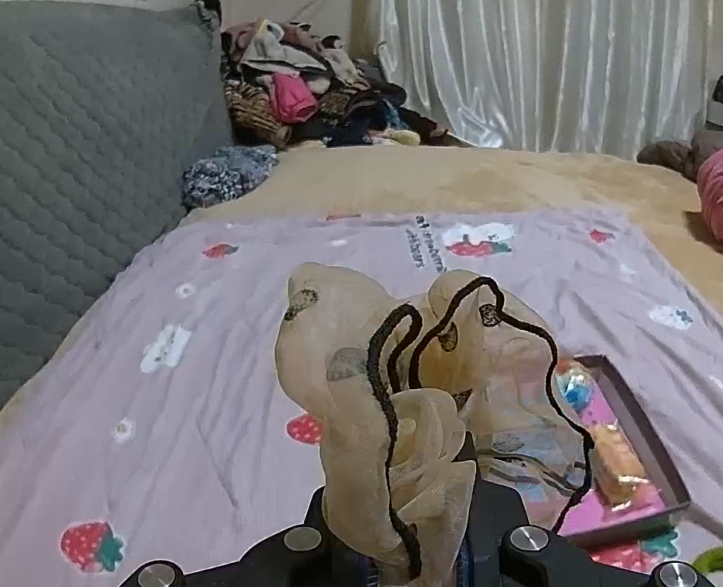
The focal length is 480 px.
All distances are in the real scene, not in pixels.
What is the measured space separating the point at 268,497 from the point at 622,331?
487 mm

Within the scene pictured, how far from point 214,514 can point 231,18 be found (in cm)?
261.8

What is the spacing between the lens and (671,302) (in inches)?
25.14

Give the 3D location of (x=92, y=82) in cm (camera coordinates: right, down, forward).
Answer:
(-57.6, -44.3, 82.8)

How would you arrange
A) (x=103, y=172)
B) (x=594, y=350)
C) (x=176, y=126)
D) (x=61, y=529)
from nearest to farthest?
(x=61, y=529), (x=594, y=350), (x=103, y=172), (x=176, y=126)

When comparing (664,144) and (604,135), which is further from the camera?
(604,135)

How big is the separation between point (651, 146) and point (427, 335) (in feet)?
6.331

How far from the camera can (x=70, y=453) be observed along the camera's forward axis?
16.93 inches

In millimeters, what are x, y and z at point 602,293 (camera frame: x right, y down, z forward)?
(362, -4, 663)

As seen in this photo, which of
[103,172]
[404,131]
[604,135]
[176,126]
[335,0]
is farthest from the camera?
[604,135]

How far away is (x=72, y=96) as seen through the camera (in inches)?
29.92

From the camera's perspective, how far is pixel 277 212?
108.7cm

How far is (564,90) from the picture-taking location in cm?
239.6

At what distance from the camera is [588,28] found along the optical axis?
2223mm

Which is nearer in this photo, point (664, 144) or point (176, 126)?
point (176, 126)

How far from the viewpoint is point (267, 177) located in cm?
137.1

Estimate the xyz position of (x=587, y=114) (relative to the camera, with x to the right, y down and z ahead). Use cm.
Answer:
(128.4, -107.6, 245.7)

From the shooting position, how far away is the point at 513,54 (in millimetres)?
2282

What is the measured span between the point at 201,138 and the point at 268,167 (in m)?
0.230

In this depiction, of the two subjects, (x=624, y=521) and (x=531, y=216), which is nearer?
(x=624, y=521)

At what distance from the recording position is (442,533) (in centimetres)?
8.1

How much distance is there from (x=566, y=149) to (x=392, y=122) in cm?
118.4
